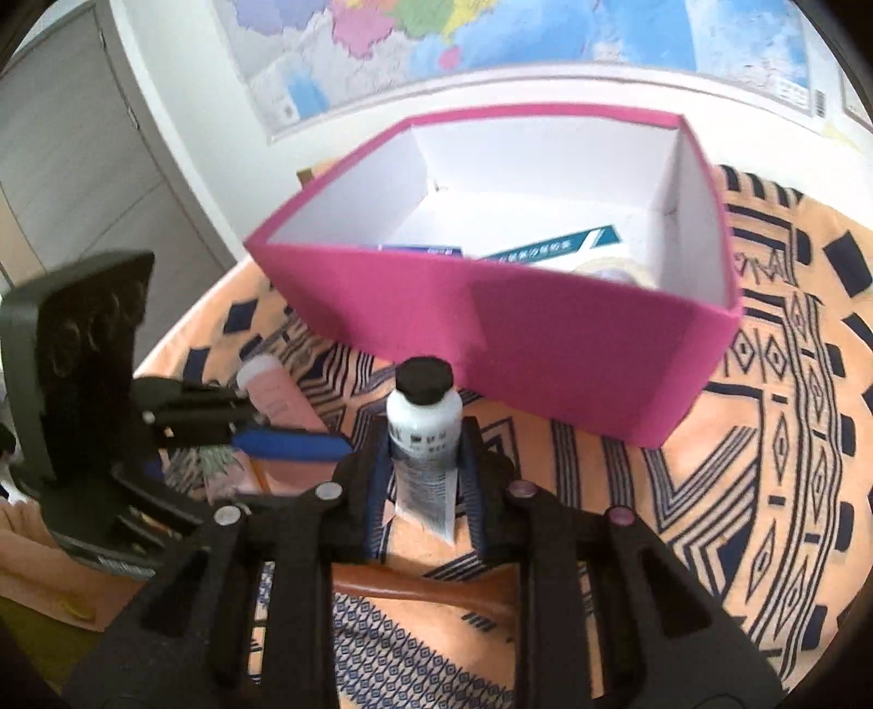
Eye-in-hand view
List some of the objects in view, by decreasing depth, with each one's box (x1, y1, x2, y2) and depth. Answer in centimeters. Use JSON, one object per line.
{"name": "tape roll", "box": [573, 256, 656, 290], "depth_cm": 17.1}
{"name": "pink box", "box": [246, 104, 741, 447], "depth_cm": 13.7}
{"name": "brown wooden handle", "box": [332, 564, 517, 624], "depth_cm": 11.5}

